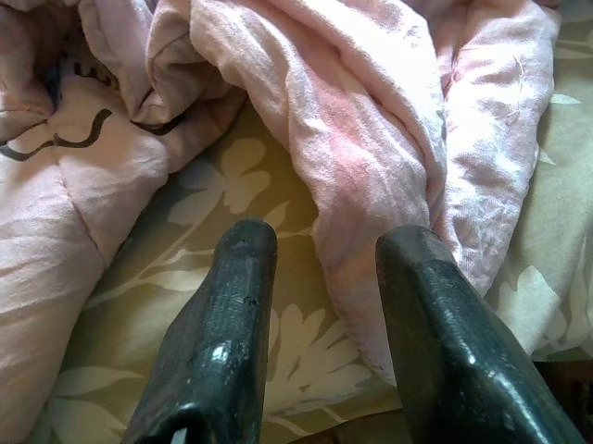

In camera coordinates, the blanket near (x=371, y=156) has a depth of 10 centimeters.
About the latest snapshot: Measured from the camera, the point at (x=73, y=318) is 13 centimeters away.
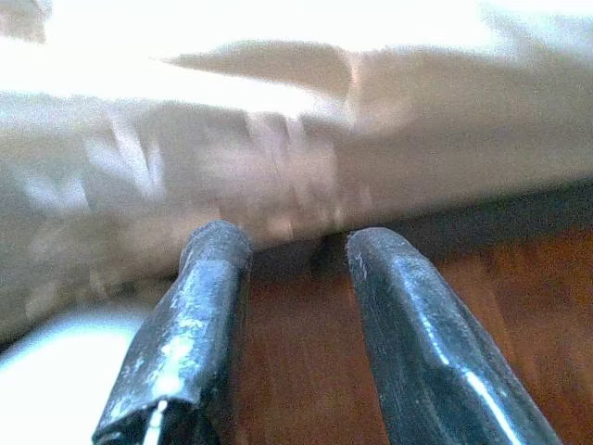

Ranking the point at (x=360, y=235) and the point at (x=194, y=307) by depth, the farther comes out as the point at (x=360, y=235).
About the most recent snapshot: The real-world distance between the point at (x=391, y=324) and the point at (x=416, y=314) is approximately 1 centimeter.
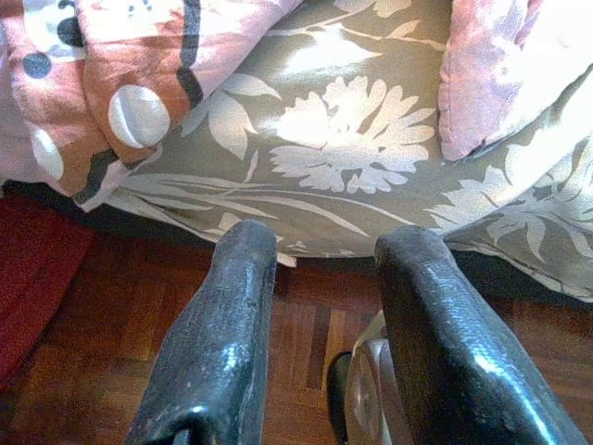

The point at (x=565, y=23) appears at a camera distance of 19 centimeters.
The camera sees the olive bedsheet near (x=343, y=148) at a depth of 22 centimeters.
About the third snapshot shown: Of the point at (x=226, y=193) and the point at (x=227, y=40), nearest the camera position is the point at (x=227, y=40).
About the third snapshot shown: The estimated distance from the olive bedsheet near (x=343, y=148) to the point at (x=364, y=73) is 4 centimeters.
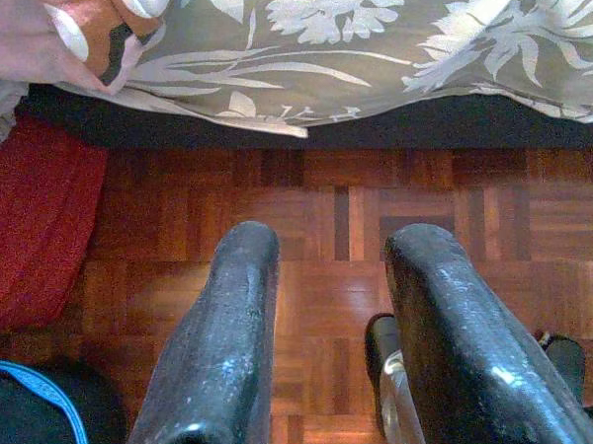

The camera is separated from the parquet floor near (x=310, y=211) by 68 centimeters.
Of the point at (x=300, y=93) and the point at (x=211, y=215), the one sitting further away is the point at (x=211, y=215).
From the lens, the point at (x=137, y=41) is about 25 centimeters away.
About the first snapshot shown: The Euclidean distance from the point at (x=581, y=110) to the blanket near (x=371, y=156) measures 12 centimeters.
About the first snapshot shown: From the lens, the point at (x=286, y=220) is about 15 centimeters away.
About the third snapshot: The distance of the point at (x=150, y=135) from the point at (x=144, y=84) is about 3 centimeters.
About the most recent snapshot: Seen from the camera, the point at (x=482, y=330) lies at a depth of 6 centimeters.
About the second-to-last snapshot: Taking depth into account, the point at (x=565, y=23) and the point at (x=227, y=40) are 17 centimeters apart.
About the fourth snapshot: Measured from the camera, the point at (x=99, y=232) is 69 centimeters away.
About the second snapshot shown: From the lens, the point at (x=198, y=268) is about 7 centimeters away.
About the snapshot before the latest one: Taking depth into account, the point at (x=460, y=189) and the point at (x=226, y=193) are 17 centimeters apart.
